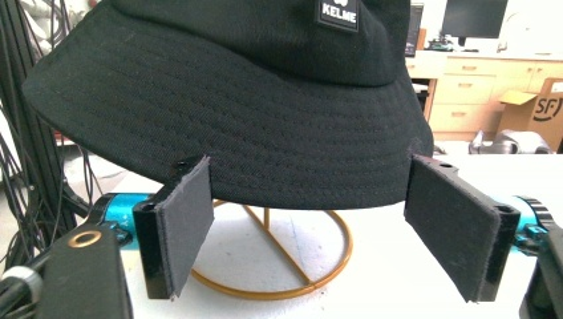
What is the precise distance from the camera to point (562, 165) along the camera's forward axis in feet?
1.68

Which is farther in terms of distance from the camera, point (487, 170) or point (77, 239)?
point (487, 170)

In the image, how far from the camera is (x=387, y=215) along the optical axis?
1.030ft

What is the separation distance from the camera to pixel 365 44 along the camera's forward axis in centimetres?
16.3

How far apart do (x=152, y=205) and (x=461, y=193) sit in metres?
0.08

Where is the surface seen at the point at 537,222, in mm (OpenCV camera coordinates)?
(65, 16, 72)

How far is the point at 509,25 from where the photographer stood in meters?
2.93

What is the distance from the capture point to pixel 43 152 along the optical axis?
96.2 cm

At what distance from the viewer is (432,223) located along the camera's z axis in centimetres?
8.8

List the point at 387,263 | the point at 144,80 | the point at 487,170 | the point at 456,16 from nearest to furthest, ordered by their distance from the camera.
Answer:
the point at 144,80 < the point at 387,263 < the point at 487,170 < the point at 456,16

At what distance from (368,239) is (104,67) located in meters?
0.25

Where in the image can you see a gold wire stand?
(286,255)

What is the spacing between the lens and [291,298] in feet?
0.67

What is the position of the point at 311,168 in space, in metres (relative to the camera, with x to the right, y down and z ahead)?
(0.015, 0.004, 0.144)

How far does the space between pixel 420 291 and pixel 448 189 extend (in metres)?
0.17

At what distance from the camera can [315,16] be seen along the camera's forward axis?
13.7 cm

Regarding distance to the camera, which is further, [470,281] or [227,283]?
[227,283]

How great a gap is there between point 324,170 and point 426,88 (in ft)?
10.02
